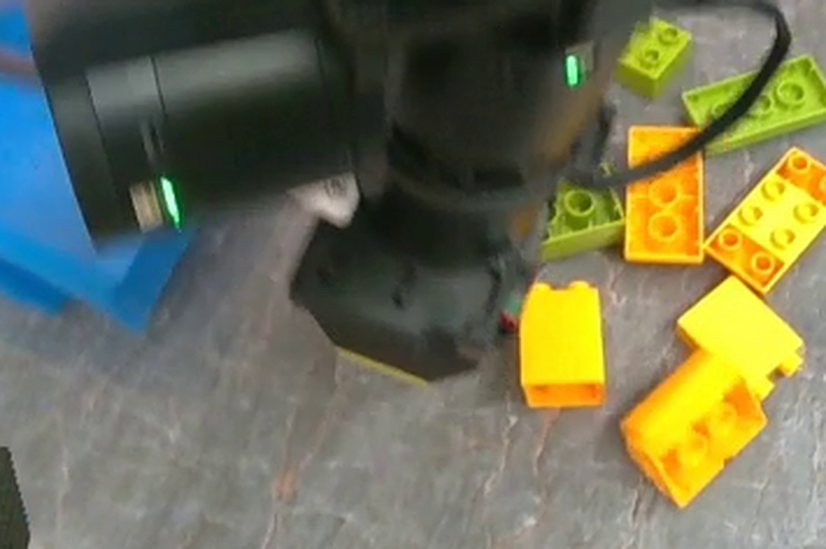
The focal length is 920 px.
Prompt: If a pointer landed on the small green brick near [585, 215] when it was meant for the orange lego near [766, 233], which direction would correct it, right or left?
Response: right

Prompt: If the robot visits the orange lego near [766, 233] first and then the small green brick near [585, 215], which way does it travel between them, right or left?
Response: left

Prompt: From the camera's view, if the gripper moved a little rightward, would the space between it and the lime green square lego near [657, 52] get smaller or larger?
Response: smaller

